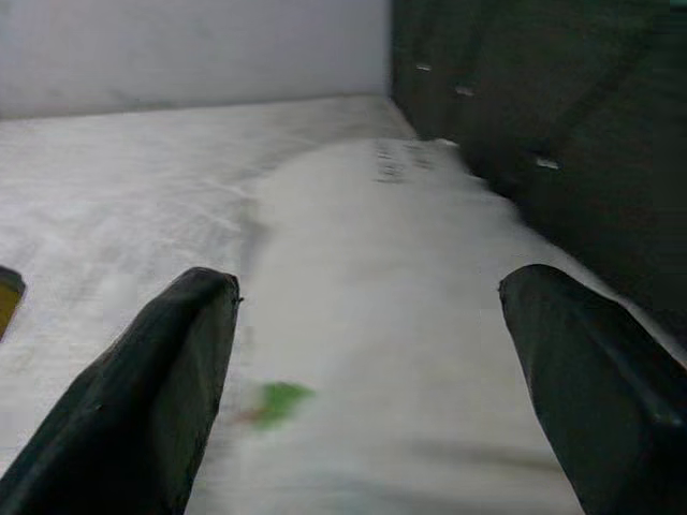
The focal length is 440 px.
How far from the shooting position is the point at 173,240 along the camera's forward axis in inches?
27.95

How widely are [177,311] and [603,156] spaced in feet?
1.315

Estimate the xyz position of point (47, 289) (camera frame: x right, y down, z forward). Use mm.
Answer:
(-420, 49, 620)

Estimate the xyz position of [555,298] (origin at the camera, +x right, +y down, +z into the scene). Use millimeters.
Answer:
(40, 8, 83)

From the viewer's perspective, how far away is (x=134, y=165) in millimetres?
981

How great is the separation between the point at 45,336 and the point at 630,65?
0.669 meters

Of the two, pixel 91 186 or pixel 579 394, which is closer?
pixel 579 394

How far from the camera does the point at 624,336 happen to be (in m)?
0.069

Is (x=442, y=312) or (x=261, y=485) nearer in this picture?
(x=261, y=485)

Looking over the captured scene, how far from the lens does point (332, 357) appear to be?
0.981 feet

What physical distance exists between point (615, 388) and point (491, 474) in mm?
202

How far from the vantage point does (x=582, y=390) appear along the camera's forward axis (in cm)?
7.4

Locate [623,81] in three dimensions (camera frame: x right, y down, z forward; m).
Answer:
(0.220, -0.137, 0.344)

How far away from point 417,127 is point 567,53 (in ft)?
1.941

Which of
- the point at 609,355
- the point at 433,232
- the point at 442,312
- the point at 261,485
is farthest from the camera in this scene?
the point at 433,232

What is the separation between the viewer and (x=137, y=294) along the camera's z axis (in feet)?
1.964

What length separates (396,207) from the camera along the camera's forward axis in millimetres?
415

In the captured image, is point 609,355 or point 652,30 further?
point 652,30

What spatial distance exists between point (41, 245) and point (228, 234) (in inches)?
12.18

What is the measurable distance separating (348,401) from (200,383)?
20.8 cm

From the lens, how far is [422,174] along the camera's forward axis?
47.6 cm

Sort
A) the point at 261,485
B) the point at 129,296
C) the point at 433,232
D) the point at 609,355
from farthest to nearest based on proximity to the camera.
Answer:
the point at 129,296 → the point at 433,232 → the point at 261,485 → the point at 609,355

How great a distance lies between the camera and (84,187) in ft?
2.951
